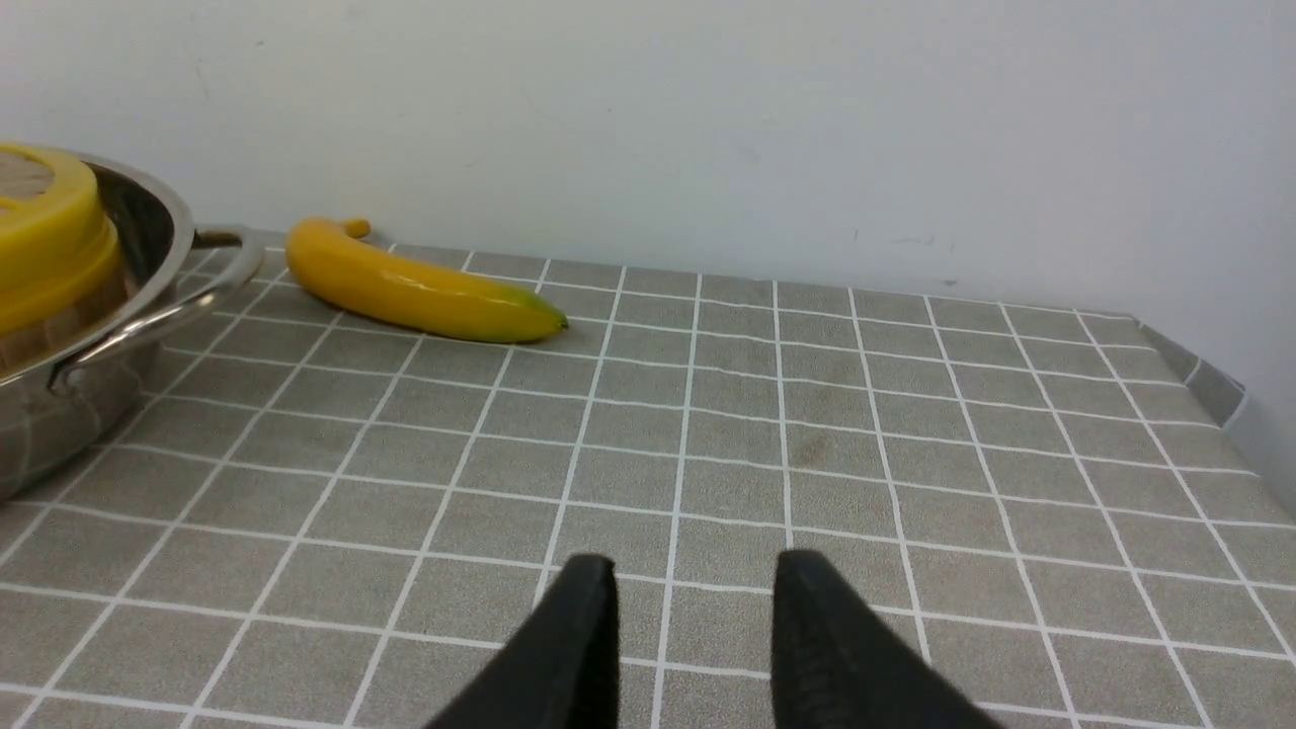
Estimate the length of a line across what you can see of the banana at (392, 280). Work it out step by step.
Real size ≈ 15.6 cm
Edge pixels: (289, 236), (531, 341)
Apparent size = √((531 - 289)² + (341 - 236)²) = 264 px
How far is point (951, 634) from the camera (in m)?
0.34
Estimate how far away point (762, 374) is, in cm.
49.4
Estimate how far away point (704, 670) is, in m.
0.32
